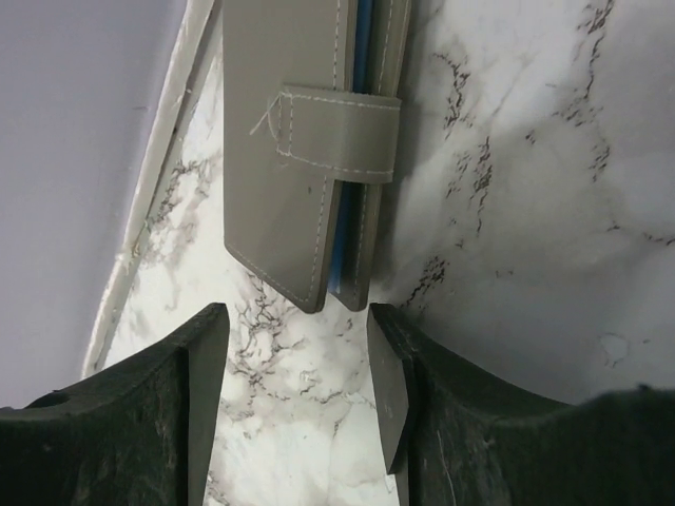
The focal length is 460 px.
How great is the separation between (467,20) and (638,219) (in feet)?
0.198

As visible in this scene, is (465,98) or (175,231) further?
(175,231)

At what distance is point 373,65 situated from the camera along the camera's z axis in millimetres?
119

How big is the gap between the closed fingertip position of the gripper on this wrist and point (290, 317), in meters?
0.045

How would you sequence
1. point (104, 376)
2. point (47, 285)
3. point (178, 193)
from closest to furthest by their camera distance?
point (104, 376) < point (178, 193) < point (47, 285)

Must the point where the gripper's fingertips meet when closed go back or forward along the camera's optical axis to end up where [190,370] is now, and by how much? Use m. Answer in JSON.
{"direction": "back", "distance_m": 0.049}

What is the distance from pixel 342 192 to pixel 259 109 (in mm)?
42

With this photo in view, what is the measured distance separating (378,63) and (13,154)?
0.691 ft

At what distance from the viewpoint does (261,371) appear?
8.68 inches

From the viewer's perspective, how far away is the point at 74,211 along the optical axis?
0.296 m

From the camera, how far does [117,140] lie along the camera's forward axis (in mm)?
264

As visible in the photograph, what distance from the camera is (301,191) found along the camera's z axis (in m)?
0.135

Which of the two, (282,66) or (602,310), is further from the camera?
(282,66)

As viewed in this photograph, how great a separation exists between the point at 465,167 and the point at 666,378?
65 millimetres

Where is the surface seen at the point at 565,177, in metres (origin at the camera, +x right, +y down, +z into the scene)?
(0.051, -0.017, 0.104)

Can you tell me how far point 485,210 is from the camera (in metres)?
0.119

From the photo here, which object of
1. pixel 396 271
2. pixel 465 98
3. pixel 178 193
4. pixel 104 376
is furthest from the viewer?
pixel 178 193

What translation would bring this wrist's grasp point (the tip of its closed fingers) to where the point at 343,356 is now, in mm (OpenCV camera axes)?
(14, 20, 24)

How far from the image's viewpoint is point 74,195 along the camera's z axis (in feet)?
0.928

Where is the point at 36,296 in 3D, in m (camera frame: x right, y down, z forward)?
(-0.245, 0.036, 0.359)

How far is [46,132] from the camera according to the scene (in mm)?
231

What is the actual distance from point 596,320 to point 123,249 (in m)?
0.308

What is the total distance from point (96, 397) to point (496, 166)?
0.100 metres

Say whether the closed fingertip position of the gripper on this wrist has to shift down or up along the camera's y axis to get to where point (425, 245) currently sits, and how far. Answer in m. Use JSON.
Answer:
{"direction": "up", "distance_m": 0.022}

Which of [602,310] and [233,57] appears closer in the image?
[602,310]

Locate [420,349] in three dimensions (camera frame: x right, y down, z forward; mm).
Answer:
(18, 21, 101)

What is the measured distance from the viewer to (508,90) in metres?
0.108
